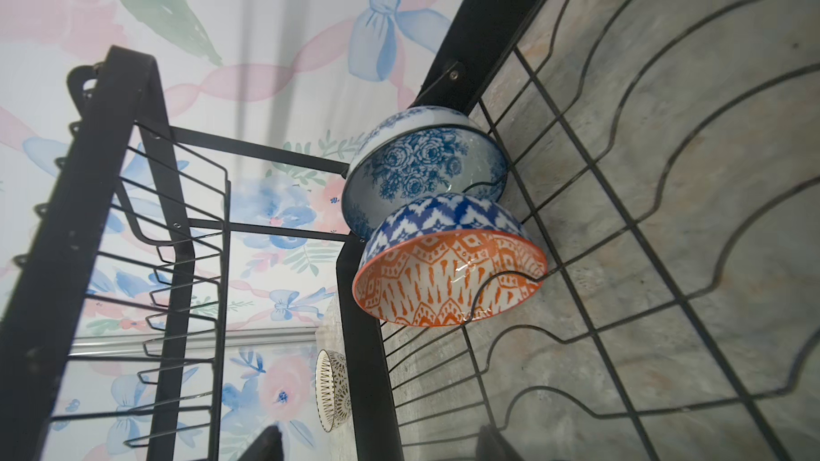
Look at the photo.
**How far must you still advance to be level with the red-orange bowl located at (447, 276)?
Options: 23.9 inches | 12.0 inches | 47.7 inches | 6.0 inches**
6.0 inches

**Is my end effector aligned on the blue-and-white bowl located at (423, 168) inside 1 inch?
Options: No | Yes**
No

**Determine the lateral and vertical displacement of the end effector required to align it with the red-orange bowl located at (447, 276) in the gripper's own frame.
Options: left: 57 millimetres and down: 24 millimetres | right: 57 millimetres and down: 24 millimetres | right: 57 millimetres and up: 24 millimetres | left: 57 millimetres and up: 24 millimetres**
right: 57 millimetres and down: 24 millimetres

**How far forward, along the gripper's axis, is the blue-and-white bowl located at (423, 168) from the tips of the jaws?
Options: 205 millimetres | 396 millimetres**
205 millimetres

